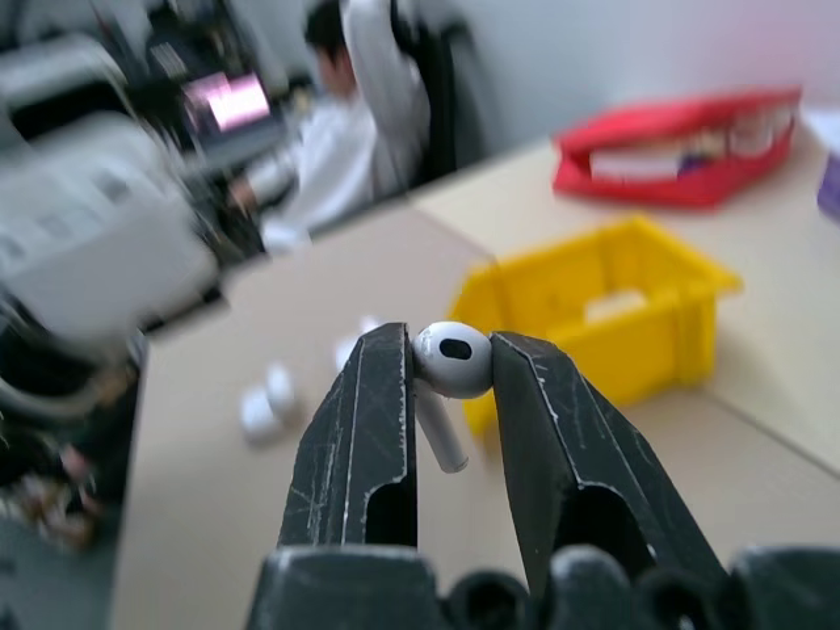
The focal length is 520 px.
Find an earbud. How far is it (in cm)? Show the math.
Position in the image: (453, 355)
Opposite edges: (452, 322), (452, 397)
Span in the image = 397 - 322 = 75 px
True span ≈ 1.4 cm
Depth = focal length * true span / span in the image = 520 * 1.4 / 75 = 9.7 cm
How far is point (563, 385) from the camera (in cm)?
7.2
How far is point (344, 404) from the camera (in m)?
0.068
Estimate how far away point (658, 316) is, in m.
0.291
